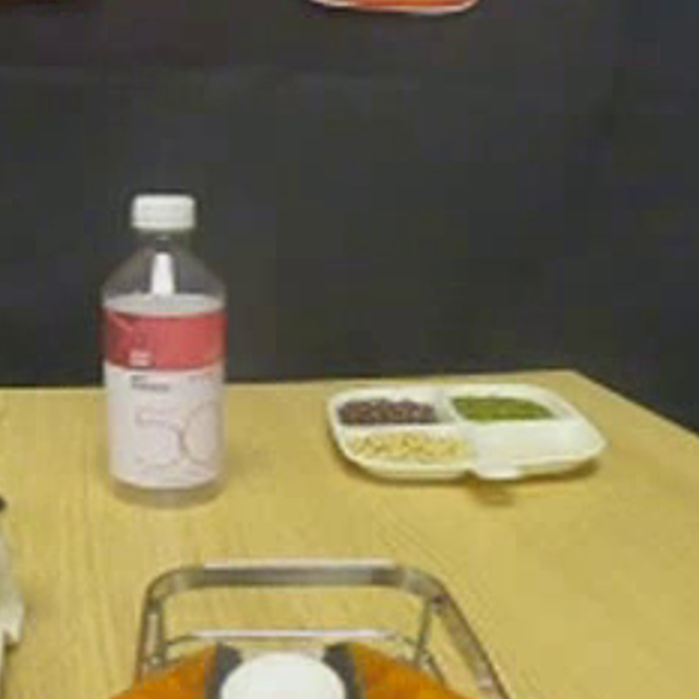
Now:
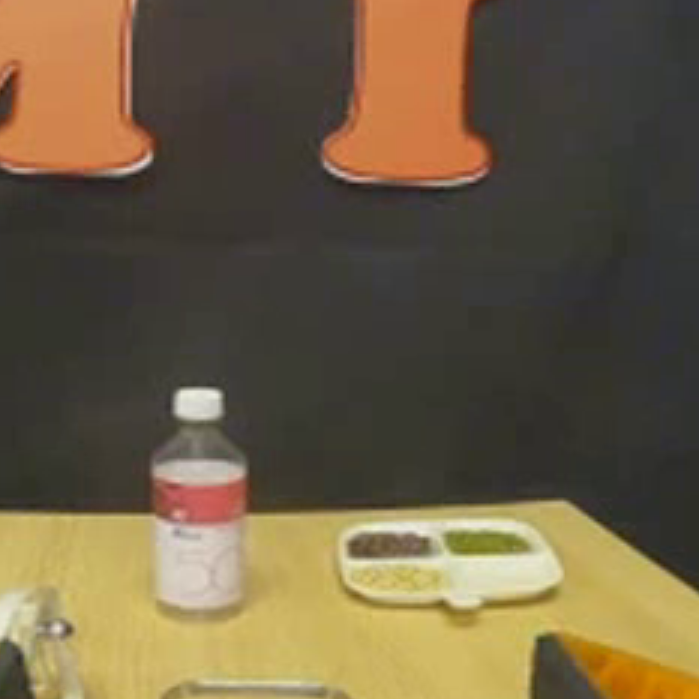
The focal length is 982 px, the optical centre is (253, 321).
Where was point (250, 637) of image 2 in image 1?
[233, 522]
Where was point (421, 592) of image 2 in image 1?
[439, 464]
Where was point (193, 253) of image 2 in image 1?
[145, 82]
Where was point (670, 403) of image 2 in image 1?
[679, 271]
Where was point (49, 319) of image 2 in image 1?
out of view
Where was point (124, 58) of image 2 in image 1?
out of view
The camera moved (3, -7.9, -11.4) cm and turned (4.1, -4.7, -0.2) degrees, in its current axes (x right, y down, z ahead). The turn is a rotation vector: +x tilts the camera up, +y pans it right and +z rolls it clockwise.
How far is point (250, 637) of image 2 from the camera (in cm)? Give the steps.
Match in image 1: (233, 522)
Lens distortion: too large to triangulate
Estimated depth ≈ 57.4 cm
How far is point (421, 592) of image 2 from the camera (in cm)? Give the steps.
Match in image 1: (439, 464)
Lens distortion: too large to triangulate
Estimated depth ≈ 61.2 cm
